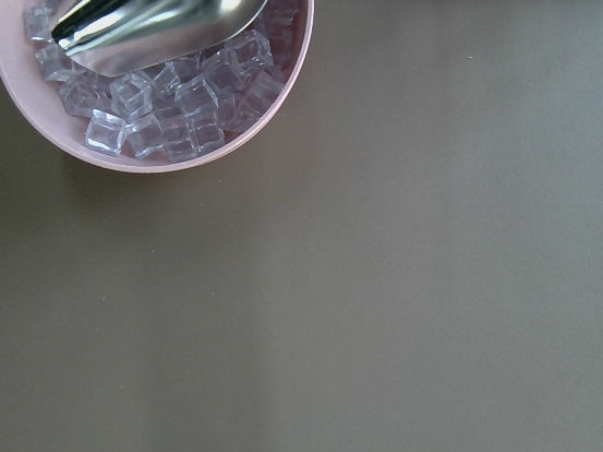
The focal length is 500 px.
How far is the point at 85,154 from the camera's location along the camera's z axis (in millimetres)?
315

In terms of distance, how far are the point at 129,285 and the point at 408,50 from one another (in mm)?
292

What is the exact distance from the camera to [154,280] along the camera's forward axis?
401mm

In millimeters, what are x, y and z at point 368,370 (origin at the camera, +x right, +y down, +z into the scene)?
(52, 113, 396)

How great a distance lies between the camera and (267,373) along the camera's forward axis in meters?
0.40

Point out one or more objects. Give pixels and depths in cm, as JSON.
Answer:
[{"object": "pink ice bowl", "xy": [157, 75], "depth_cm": 34.3}]

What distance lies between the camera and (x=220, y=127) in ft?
1.14

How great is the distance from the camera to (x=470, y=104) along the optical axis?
1.322 feet

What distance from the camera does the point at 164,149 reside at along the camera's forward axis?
356 millimetres

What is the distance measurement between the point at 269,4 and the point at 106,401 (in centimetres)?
32.5

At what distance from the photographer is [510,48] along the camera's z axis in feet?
1.33

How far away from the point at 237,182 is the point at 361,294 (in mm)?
133

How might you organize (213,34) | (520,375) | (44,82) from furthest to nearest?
1. (520,375)
2. (44,82)
3. (213,34)

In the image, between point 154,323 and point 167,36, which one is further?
point 154,323

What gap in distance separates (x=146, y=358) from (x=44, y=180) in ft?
0.55

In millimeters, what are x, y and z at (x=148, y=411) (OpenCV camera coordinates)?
(-121, 147, 397)

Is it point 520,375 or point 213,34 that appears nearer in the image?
point 213,34

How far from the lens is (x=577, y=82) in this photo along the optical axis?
15.84 inches
